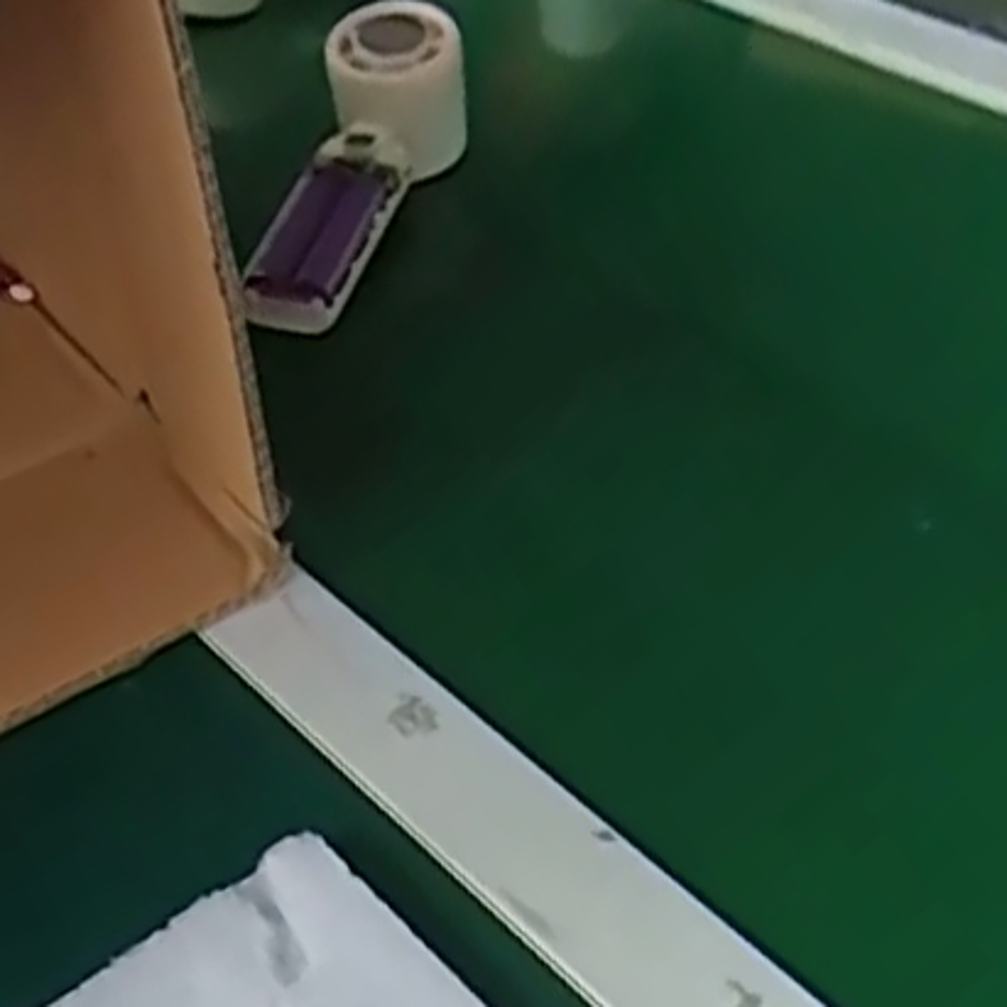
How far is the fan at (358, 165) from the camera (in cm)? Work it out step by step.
Endpoints: (429, 0), (310, 336)
Physical size ≈ 14.6 cm
Size in pixels = √((429 − 310)² + (336 − 0)²) = 356 px
Focal length ≈ 1490 px
Depth = focal length × physical size ÷ size in pixels = 1490 × 14.6 ÷ 356 = 61.1 cm
